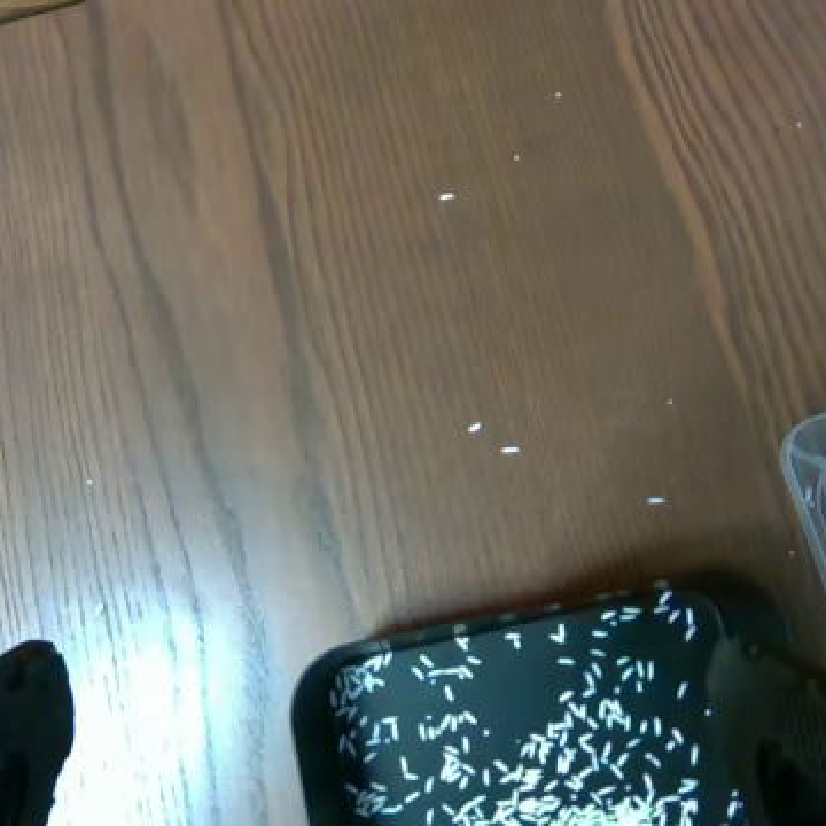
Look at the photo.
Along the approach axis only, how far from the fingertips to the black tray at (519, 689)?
15.8 centimetres
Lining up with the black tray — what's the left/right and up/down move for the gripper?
right 5.7 centimetres / down 16.8 centimetres
